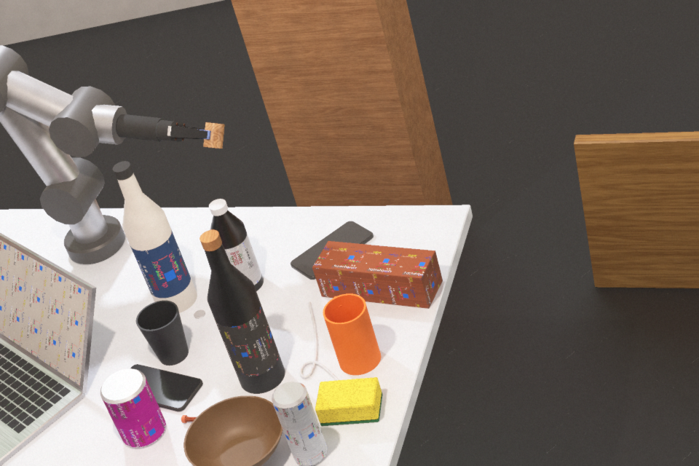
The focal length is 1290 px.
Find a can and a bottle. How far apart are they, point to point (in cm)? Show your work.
Can: pixel (133, 408), depth ~ 199.1 cm
Bottle: pixel (235, 242), depth ~ 221.0 cm
Difference in the image plane ~ 28.9 cm
Depth difference = 221.0 - 199.1 = 21.9 cm
Distance = sqrt(difference in the image plane**2 + depth difference**2) = sqrt(28.9**2 + 21.9**2) = 36.3 cm
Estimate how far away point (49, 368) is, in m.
2.23
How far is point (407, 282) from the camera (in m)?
2.12
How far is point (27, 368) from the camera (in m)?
2.24
